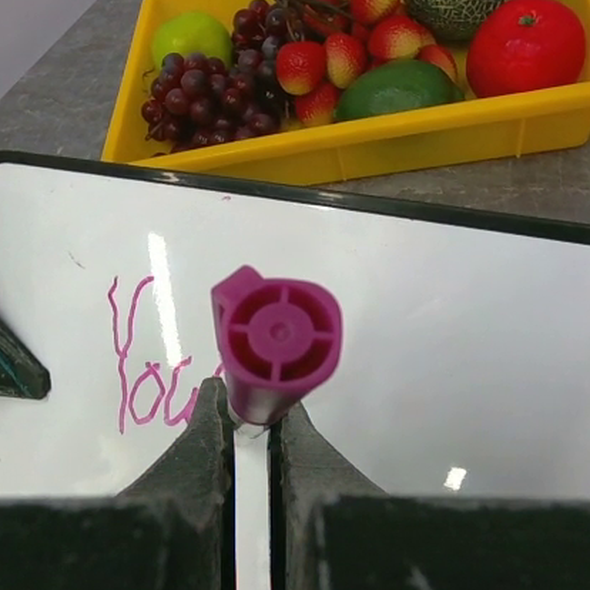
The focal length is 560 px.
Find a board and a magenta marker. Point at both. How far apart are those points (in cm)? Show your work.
Board: pixel (529, 358), depth ≈ 16.5 cm
Magenta marker: pixel (275, 325), depth ≈ 6.3 cm
Gap across the image ≈ 7.9 cm
Depth gap = 16.5 - 6.3 = 10.2 cm
Total distance = √(gap across the image² + depth gap²) = √(7.9² + 10.2²) = 12.9 cm
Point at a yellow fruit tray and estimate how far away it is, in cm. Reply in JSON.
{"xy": [513, 126], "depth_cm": 37.2}
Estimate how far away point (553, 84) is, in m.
0.374
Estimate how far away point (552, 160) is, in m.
0.397
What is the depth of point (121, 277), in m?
0.234
